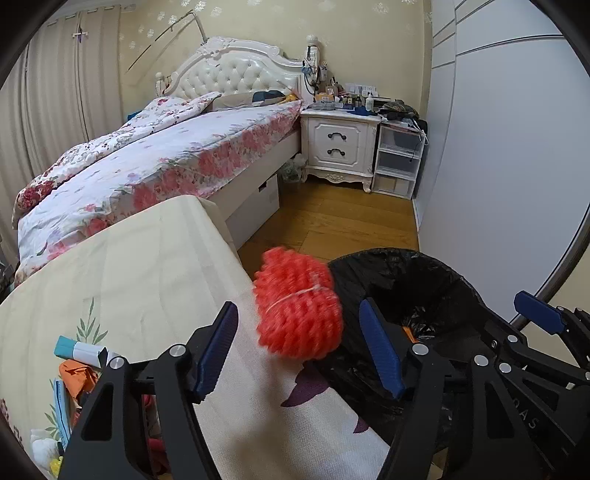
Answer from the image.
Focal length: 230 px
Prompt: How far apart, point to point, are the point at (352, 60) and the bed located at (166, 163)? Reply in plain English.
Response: I'd say 1647 millimetres.

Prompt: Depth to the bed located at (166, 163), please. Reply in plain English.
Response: It's about 555 millimetres away.

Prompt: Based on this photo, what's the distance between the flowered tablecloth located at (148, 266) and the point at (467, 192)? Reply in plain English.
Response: Somewhere around 847 millimetres.

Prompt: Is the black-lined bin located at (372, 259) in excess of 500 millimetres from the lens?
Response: No

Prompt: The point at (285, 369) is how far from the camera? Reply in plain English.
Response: I'd estimate 127 millimetres.

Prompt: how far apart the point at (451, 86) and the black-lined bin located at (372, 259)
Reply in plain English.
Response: About 1058 millimetres, straight-line.

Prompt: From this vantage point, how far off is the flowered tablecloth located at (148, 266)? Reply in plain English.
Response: Approximately 195 millimetres.

